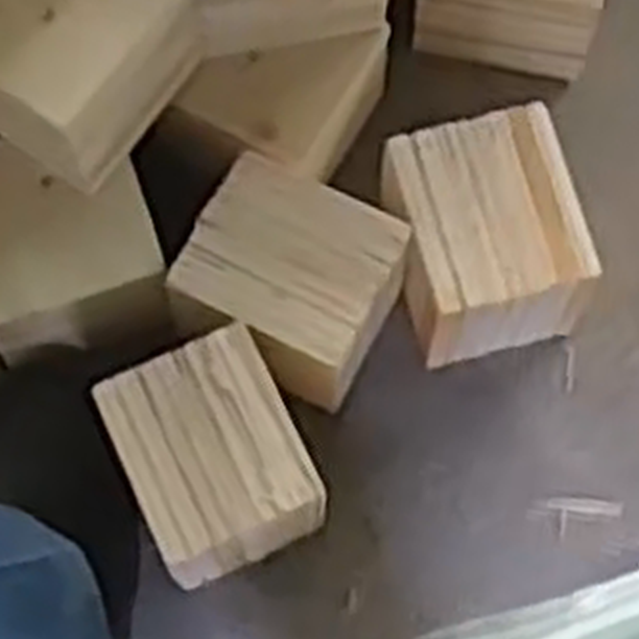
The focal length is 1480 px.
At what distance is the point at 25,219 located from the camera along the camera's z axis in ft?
2.451

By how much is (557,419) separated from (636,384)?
0.149 feet

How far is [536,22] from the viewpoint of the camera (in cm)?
80.8

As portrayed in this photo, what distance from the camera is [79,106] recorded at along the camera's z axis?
0.673m

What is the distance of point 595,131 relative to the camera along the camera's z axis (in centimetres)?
83.2

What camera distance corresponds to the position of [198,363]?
27.55 inches

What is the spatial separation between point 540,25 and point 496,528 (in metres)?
0.271

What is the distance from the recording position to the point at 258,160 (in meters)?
0.743

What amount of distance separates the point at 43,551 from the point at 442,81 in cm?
38.3

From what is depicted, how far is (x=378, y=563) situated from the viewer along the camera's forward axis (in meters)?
0.758

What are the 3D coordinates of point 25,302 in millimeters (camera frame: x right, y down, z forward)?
(-145, -8, 727)

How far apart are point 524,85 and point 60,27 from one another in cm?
28.4

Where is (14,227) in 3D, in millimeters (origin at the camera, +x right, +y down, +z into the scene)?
(-154, -46, 744)

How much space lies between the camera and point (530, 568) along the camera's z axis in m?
0.760

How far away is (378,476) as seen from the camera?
0.773m

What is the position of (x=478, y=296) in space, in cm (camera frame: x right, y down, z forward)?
(7.6, -1.1, 71.0)

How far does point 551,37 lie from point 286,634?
349mm

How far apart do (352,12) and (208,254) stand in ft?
0.477
